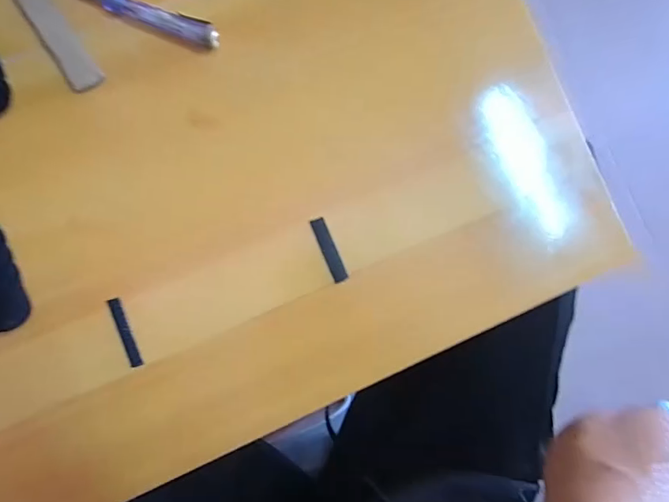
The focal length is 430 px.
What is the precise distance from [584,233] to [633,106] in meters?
1.529

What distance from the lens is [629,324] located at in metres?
1.419

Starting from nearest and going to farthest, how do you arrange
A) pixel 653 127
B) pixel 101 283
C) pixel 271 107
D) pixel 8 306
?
pixel 8 306 < pixel 101 283 < pixel 271 107 < pixel 653 127

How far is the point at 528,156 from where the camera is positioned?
319mm

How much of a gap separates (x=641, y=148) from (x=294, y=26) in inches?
61.88

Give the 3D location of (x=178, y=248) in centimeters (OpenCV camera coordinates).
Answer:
(-12.8, -0.2, 35.0)

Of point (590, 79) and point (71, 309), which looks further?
point (590, 79)

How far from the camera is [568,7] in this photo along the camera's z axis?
1540 millimetres

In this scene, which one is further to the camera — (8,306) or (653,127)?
(653,127)

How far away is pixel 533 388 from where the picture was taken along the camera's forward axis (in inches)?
14.25

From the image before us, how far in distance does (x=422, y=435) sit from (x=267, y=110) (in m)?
0.316

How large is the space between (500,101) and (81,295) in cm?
33.2

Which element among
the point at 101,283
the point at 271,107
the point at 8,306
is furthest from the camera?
the point at 271,107

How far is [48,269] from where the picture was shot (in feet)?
0.938

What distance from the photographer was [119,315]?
11.05 inches

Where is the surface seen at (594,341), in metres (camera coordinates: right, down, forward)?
(0.925, 0.322, 1.543)

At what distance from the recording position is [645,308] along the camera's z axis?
1.363m

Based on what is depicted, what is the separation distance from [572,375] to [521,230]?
1550 millimetres

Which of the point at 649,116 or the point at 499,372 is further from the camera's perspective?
the point at 649,116

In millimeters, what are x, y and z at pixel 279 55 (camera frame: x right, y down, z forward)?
(-43, -152, 334)

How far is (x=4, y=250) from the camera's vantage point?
10.73 inches

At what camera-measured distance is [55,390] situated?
278 millimetres

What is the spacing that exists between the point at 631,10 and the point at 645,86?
245mm
